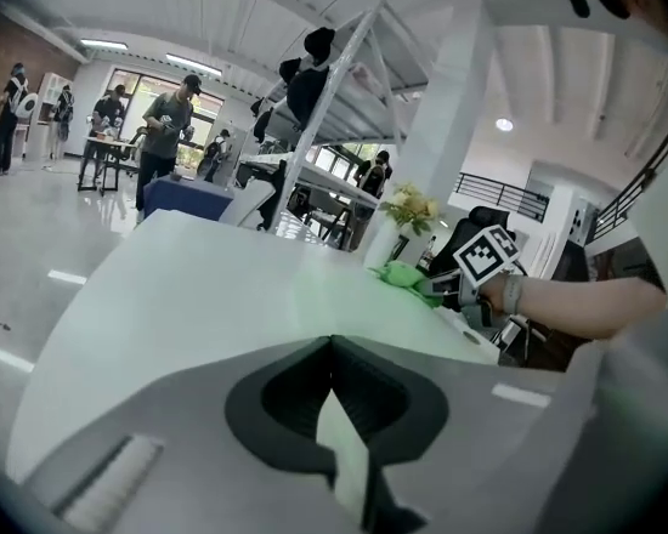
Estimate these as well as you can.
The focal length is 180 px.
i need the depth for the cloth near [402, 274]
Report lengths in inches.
Depth: 15.1 inches.
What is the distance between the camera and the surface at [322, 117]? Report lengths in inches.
The depth is 20.3 inches.
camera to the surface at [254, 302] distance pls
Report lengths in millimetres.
It's roughly 248 millimetres from the lens.
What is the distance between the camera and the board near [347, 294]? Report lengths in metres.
It's 0.398 metres away.
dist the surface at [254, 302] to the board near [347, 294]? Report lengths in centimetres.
Roughly 20.8 centimetres.
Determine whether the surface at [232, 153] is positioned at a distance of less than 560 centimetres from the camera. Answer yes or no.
Yes.
